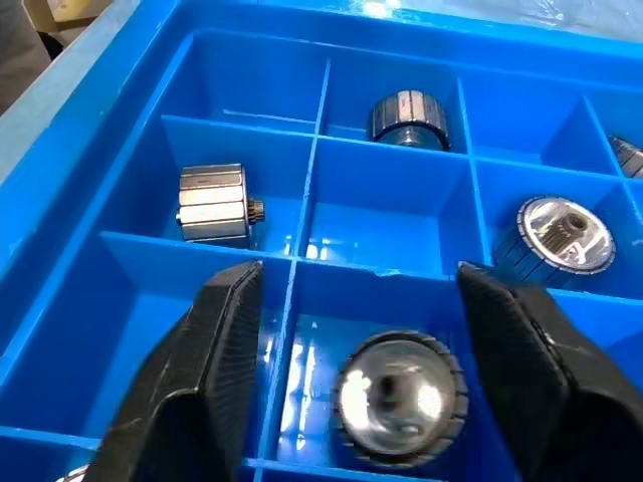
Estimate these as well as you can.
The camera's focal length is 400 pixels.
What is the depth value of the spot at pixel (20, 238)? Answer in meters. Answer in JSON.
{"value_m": 0.084}
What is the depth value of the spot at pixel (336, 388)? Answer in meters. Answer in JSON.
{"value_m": 0.099}
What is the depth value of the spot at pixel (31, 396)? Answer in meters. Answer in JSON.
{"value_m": 0.083}
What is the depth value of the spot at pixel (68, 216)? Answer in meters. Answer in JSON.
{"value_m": 0.096}
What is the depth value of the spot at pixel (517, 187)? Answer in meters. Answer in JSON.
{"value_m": 0.139}
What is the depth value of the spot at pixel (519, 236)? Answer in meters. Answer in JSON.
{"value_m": 0.131}
